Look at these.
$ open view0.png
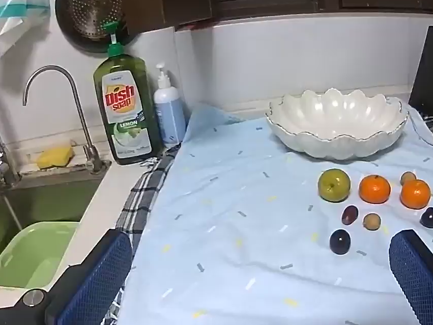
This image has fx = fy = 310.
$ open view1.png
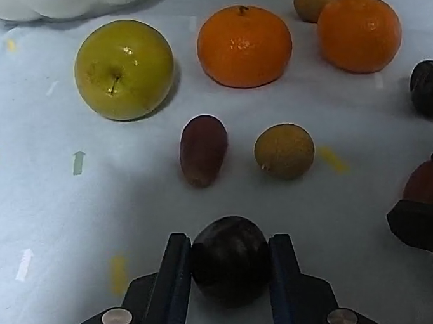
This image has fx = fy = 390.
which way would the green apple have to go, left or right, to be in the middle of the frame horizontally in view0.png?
Left.
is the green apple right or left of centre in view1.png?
Left.
